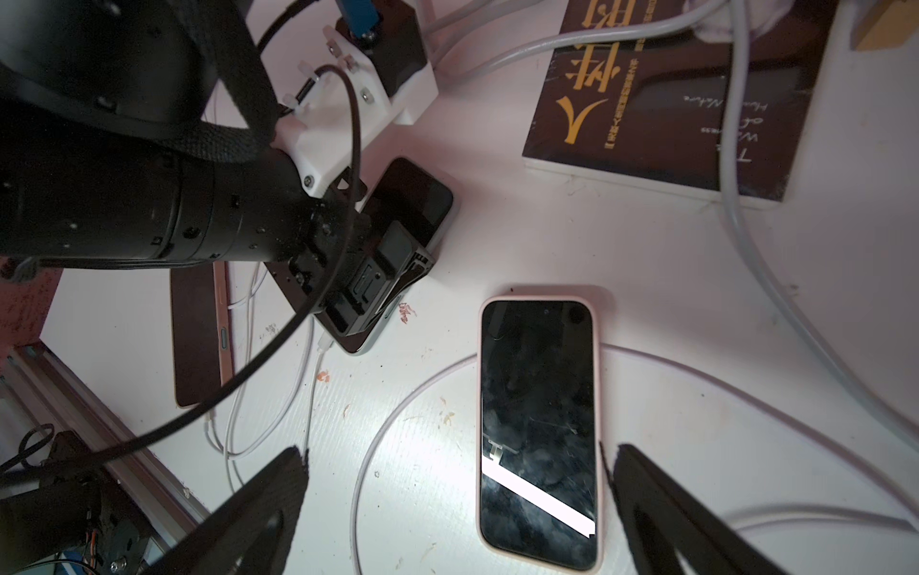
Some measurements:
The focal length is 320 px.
Depth-wise, along the approach, the pink phone located at (x=540, y=423) lies in front of the fingers by 0.080 m.
In the left-right direction, the pink phone located at (x=540, y=423) is displaced from the claw by 0.053 m right.
